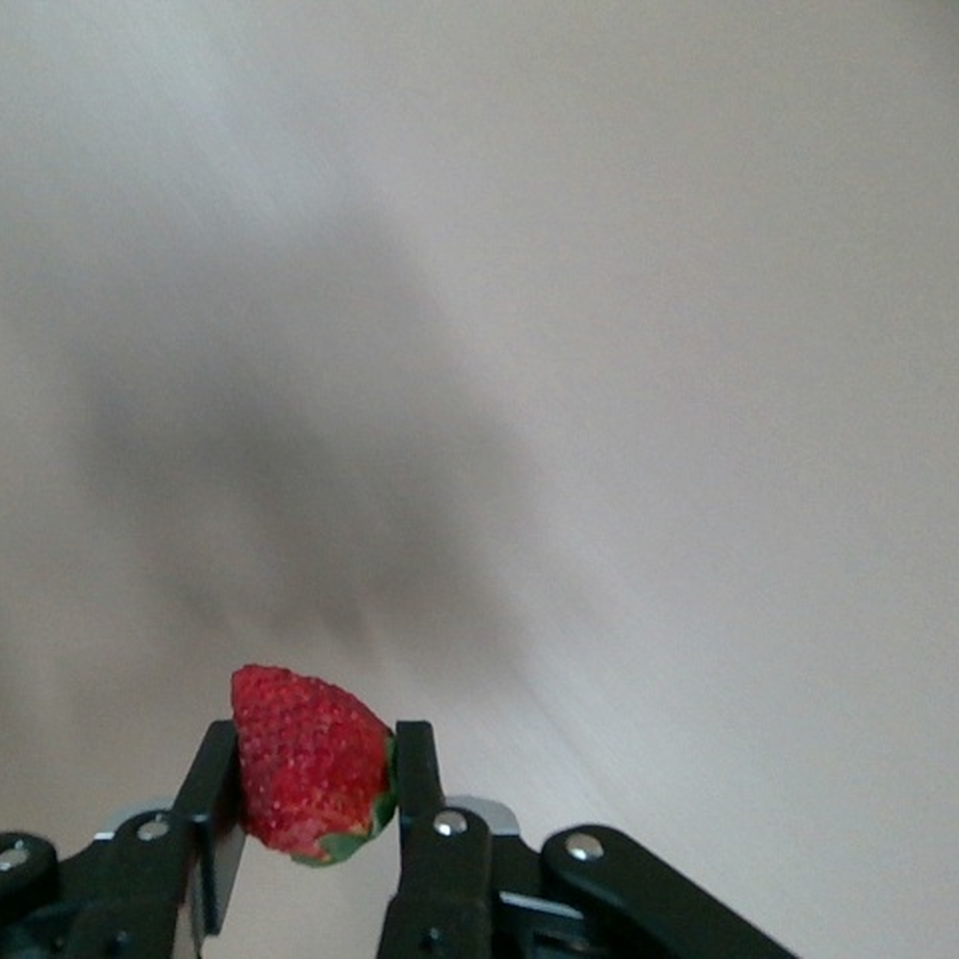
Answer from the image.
[INFO] breadth of the strawberry at <316, 754>: 0.027 meters.
